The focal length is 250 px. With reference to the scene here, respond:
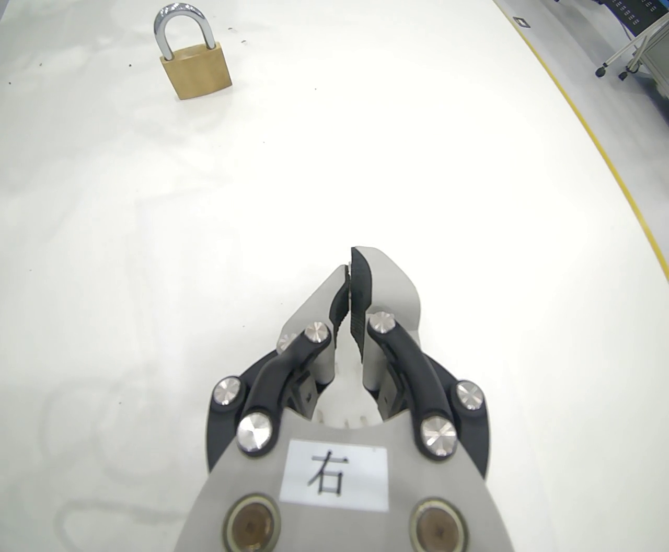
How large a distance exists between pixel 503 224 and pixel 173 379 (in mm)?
248

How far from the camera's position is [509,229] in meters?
0.195

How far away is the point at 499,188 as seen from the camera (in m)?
0.206

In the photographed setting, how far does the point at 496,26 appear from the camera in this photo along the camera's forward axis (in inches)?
11.17

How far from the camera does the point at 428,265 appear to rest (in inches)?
6.89

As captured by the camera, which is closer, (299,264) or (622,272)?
(299,264)

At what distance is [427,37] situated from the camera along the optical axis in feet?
0.844

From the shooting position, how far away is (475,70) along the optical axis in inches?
9.85

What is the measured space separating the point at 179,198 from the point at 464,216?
0.209 meters

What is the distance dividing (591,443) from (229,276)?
0.870 feet

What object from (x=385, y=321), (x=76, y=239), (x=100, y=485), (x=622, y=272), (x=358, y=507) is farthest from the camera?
(x=622, y=272)

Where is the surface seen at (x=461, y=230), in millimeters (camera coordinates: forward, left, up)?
(188, -90, 22)

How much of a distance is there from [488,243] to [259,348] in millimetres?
176

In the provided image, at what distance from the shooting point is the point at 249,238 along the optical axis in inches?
6.52

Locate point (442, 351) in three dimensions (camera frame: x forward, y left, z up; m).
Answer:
(0.158, -0.064, -0.058)

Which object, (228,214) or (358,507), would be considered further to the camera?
(228,214)

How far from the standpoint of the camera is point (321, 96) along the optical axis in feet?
0.696

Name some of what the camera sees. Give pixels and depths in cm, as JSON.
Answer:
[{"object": "lock", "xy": [196, 65], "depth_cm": 17.8}]
